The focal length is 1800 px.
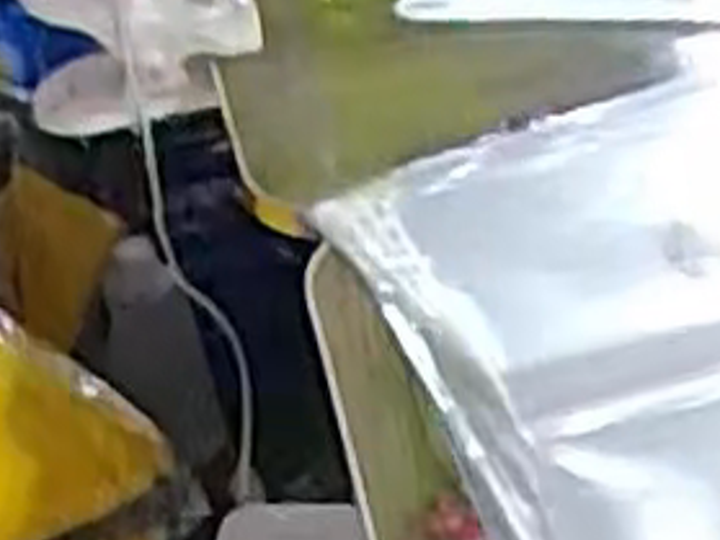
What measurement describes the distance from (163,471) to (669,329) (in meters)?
0.390

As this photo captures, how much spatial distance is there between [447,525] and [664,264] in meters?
0.185

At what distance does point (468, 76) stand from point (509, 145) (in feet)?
0.469

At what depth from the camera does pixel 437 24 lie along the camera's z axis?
988mm

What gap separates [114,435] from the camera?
40.33 inches

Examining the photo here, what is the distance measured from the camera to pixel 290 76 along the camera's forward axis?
0.974 m

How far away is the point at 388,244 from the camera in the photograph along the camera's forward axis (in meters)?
0.784

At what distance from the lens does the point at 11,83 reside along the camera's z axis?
1.242 meters

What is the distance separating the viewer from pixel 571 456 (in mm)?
681

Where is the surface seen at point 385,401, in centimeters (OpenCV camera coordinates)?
(1.1, 5.4, 74.3)

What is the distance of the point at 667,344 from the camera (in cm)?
74.6

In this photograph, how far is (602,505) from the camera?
0.663 m

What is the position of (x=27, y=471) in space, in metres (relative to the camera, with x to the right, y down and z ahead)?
(-0.183, 0.111, 1.005)

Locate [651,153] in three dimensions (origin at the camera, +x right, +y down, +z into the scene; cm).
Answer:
(13.8, -5.5, 84.8)

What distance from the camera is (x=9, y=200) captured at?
1.261 metres
